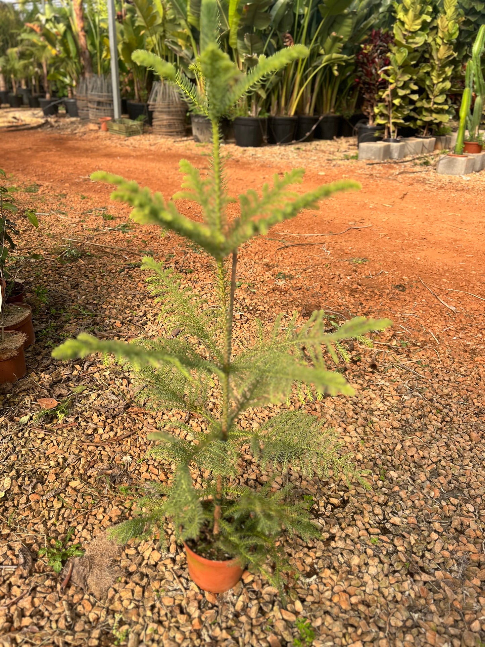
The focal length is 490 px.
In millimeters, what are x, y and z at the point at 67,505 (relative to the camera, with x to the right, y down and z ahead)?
(-629, 656, 1746)

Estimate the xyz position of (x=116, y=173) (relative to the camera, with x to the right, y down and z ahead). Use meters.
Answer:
(-1.47, -1.76, 5.68)

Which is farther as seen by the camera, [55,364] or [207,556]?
[55,364]

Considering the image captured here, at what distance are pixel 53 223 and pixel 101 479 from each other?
2947 mm

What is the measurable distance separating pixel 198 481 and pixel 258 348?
2.25ft

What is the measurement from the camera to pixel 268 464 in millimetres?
1986

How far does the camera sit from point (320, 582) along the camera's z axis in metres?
1.52

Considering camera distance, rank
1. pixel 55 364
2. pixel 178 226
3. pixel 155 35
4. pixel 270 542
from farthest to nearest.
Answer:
pixel 155 35 → pixel 55 364 → pixel 270 542 → pixel 178 226

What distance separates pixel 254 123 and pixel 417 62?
7.90ft

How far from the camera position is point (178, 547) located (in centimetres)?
161

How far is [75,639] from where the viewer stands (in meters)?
1.36

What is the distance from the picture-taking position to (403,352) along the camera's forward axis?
2588 mm

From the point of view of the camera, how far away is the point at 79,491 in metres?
1.80

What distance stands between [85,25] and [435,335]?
1004 centimetres

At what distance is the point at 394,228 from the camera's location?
4.19 meters

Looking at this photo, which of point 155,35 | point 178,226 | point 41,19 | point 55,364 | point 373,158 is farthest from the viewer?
point 41,19

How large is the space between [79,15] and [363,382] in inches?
383

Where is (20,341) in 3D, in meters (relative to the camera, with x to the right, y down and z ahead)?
(-1.01, 0.08, 2.22)

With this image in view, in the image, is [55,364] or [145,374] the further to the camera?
[55,364]

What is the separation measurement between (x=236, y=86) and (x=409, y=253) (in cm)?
296

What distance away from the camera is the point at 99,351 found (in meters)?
1.01

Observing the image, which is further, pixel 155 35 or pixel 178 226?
pixel 155 35

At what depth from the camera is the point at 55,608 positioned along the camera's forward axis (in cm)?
144
